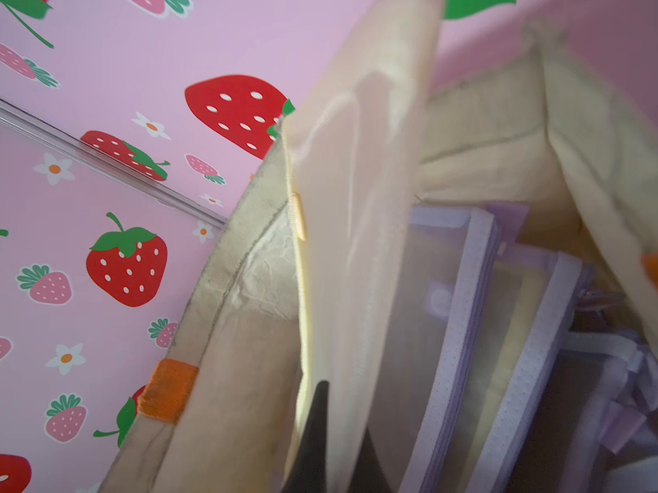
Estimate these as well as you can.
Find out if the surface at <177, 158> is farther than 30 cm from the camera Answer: yes
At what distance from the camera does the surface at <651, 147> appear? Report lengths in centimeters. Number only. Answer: 5.8
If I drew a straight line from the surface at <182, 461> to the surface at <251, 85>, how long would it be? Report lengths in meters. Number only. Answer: 0.340
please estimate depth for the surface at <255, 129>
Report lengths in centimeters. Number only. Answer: 39.9
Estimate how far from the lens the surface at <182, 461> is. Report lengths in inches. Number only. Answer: 7.4
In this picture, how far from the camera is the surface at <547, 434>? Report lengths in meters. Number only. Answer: 0.142
